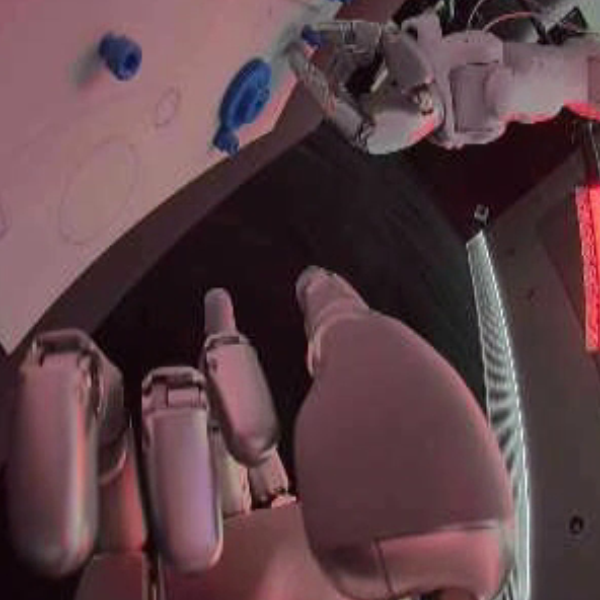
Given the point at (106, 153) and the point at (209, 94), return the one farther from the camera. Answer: point at (209, 94)
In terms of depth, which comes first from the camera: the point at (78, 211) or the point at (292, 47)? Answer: point at (78, 211)
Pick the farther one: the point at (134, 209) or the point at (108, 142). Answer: point at (134, 209)
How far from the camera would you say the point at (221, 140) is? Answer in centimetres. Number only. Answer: 25
